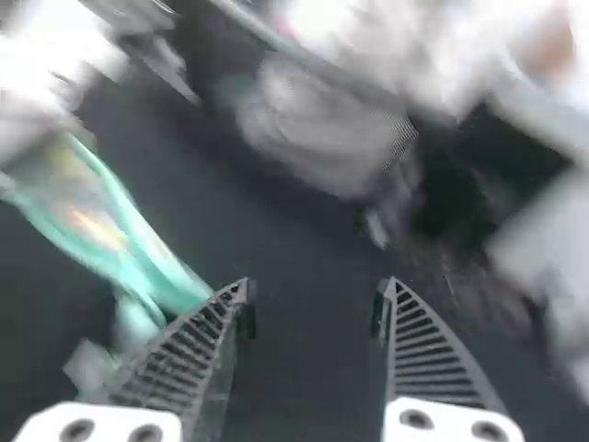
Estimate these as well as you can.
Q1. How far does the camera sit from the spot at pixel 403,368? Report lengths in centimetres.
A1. About 9.1 centimetres

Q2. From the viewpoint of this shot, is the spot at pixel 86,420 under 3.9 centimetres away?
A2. No

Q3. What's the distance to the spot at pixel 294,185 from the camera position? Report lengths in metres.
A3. About 0.491 metres

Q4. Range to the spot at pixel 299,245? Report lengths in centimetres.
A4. About 43.3 centimetres

